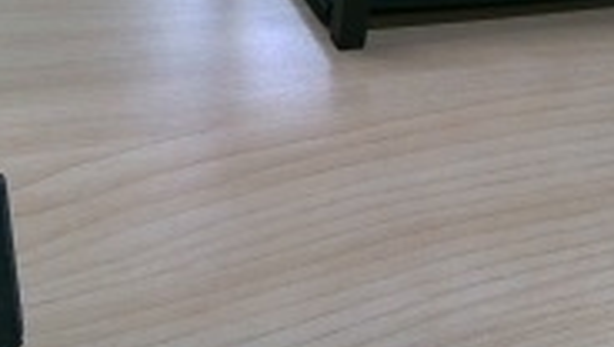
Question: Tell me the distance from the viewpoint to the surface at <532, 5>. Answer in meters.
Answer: It's 0.292 m away.

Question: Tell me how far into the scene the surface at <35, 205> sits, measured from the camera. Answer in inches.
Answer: About 7.3 in from the camera.

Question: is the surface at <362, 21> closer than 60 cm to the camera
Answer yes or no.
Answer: yes

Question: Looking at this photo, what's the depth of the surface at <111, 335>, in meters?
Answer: 0.158 m or so.

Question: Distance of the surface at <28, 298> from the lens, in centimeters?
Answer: I'd say 16.4 cm.

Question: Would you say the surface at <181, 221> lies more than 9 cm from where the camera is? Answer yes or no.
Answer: yes

